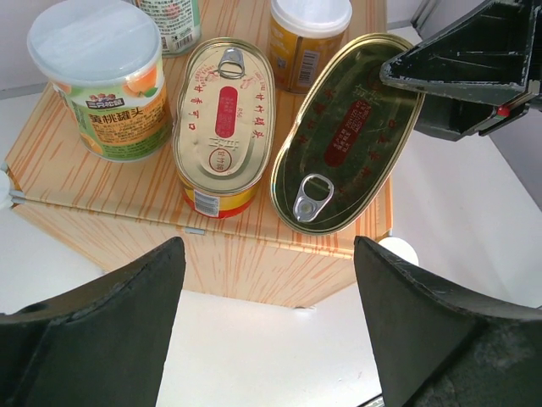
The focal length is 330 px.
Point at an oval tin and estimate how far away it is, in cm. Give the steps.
Pixel: (354, 123)
Endpoints: (298, 230), (399, 37)
Size in pixels = √((399 - 298)² + (230 - 37)²) = 218 px
Actual size ≈ 14.8 cm
Depth = focal length × actual size / size in pixels = 330 × 14.8 / 218 = 22.4 cm
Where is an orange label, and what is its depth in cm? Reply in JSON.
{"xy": [298, 58], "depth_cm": 28.1}
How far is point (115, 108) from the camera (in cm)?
21.0
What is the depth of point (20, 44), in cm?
56.3
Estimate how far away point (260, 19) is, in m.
0.354
